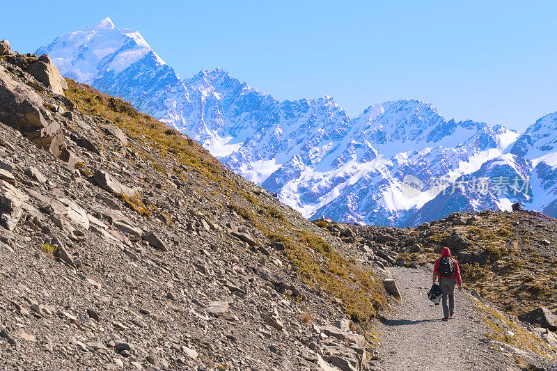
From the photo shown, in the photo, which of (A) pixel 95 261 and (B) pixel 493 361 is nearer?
(A) pixel 95 261

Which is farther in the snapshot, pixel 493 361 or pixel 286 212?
pixel 286 212

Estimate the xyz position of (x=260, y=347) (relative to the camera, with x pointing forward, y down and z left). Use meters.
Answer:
(11.83, 4.61, 0.51)

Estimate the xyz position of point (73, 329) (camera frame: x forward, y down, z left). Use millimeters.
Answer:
(8109, 2811, 3999)

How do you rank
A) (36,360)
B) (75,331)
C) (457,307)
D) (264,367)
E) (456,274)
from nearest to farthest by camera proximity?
(36,360) → (75,331) → (264,367) → (456,274) → (457,307)

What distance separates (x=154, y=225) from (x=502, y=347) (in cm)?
1523

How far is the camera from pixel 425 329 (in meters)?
20.7

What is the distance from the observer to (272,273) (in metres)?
18.3

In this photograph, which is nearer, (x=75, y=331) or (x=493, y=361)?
(x=75, y=331)

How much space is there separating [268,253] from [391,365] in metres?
7.34

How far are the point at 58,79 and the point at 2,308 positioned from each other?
789 inches

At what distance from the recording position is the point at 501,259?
1874 inches

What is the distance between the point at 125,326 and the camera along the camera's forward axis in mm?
9070

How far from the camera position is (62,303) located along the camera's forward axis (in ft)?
28.6

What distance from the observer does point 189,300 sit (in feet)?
40.0

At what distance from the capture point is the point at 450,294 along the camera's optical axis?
22.0 m

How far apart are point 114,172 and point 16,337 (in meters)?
11.8

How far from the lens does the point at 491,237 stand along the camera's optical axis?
55.9m

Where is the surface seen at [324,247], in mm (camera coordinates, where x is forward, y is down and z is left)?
(29188, 4349, -3250)

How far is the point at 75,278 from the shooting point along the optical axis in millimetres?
9844

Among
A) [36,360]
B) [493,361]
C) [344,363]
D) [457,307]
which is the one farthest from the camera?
[457,307]

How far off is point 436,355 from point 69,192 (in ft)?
49.1

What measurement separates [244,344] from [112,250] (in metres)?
4.67
